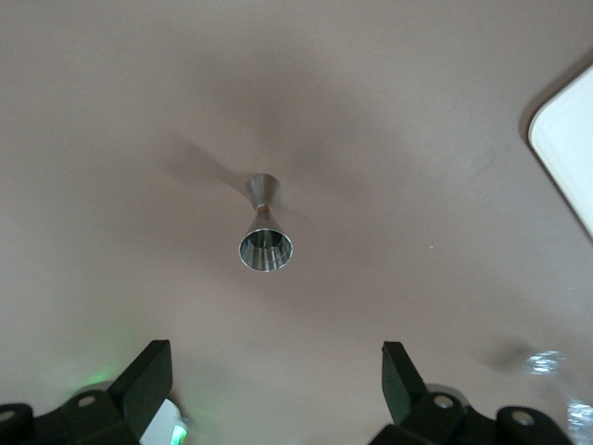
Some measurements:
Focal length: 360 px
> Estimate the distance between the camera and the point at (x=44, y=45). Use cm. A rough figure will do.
Roughly 31 cm.
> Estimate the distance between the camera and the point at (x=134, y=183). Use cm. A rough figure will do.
Roughly 39 cm.
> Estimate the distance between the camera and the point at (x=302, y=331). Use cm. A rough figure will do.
Roughly 55 cm.
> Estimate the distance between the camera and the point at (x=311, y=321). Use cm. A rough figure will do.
Roughly 54 cm.
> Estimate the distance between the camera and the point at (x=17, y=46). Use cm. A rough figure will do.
Roughly 31 cm.
